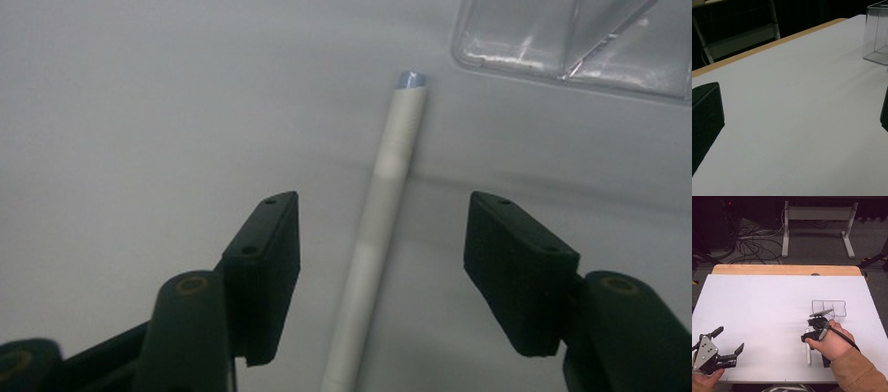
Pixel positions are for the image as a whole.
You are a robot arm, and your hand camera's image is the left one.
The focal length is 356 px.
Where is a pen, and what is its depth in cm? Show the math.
Pixel: (384, 203)
Edges: (357, 229), (391, 238)
Size in pixels = sqrt((391 - 357)^2 + (238 - 229)^2) = 35 px
True size: about 1.3 cm
Depth = focal length * true size / size in pixels = 356 * 1.3 / 35 = 13.2 cm
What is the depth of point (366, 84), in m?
0.146
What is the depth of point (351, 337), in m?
0.134
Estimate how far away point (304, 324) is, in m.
0.144
